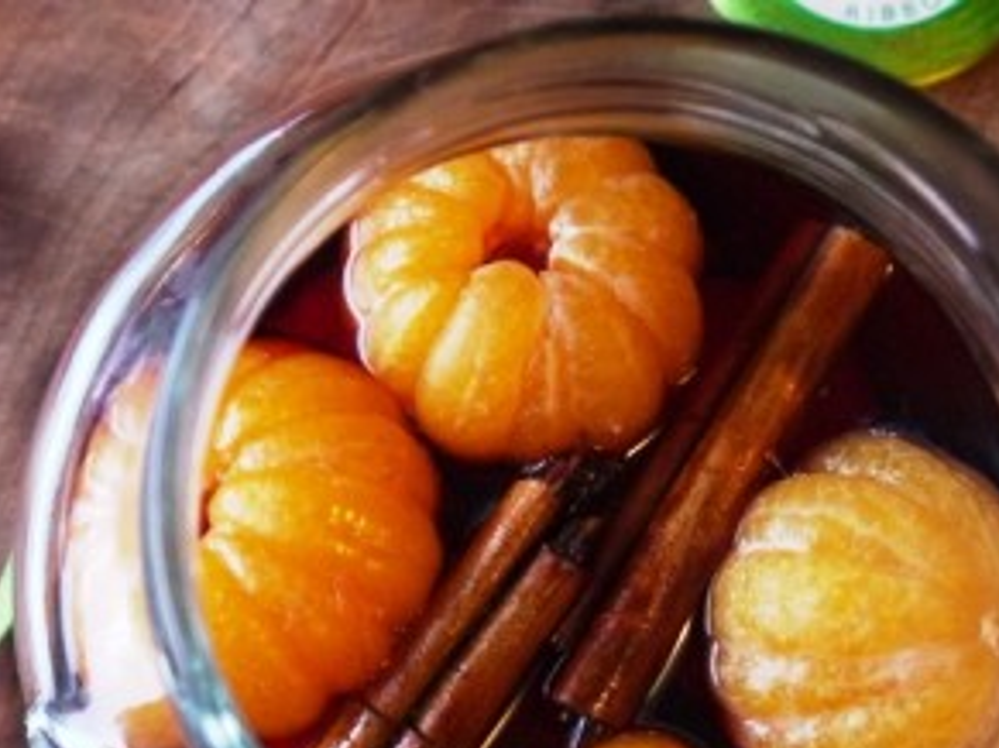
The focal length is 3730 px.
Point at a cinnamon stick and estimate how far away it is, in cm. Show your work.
Position in the image: (719, 485)
Endpoints: (581, 715), (863, 238)
Apparent span = sqrt((863 - 581)^2 + (715 - 238)^2) = 554 px
Physical span ≈ 7.3 cm
Distance from the camera = focal length * physical span / apparent span = 3730 * 7.3 / 554 = 49.1 cm
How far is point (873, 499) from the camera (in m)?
0.475
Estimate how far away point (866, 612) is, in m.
0.468
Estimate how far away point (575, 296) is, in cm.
48.2
